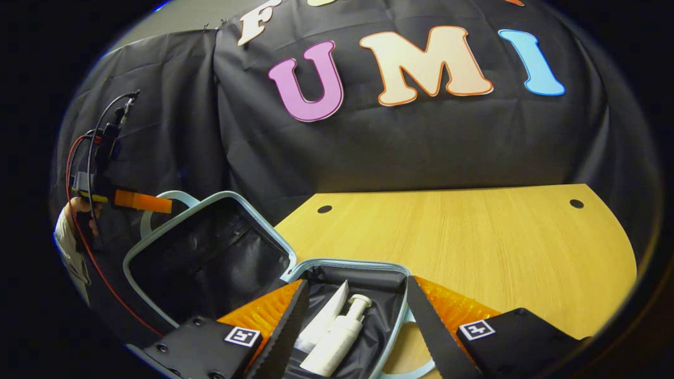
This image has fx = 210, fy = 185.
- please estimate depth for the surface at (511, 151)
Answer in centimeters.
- 48.8 cm.
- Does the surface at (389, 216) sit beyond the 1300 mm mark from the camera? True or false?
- False.
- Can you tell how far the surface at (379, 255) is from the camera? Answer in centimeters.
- 45.6 cm.
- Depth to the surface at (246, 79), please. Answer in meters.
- 0.712 m.
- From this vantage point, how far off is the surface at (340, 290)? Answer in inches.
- 12.9 in.
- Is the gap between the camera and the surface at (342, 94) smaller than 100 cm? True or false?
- True.
